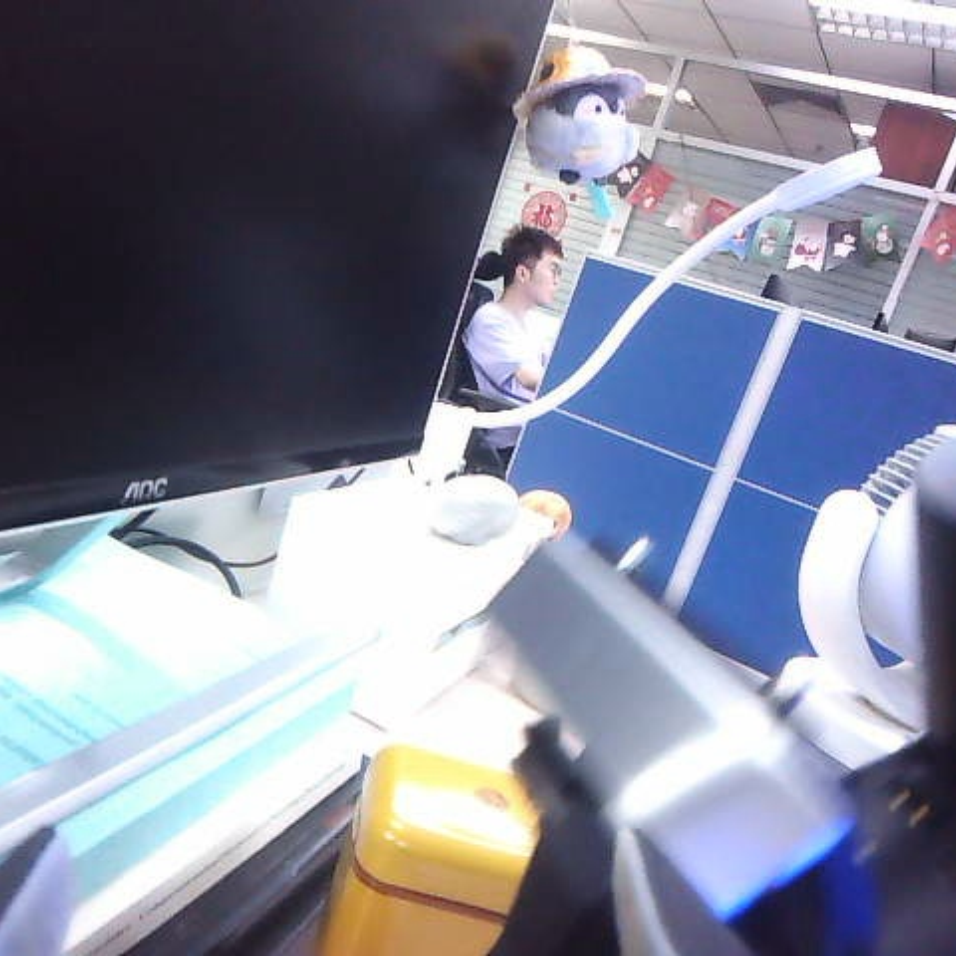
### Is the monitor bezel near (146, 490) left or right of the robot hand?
Left

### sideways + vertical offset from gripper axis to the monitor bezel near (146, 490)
0.101 meters to the left, 0.093 meters down

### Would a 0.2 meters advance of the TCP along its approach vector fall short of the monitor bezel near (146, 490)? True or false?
True

